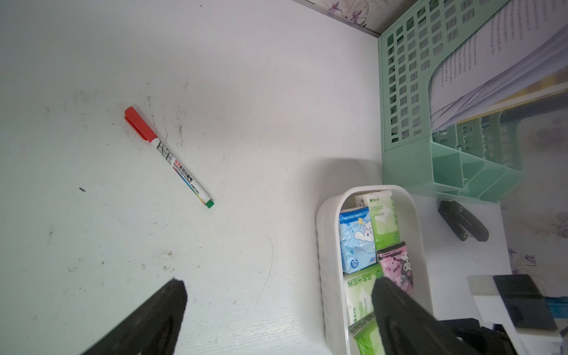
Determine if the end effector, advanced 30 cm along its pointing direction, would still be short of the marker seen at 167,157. No.
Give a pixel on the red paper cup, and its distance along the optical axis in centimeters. I don't see any red paper cup in this image.
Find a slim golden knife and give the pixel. I don't see a slim golden knife.
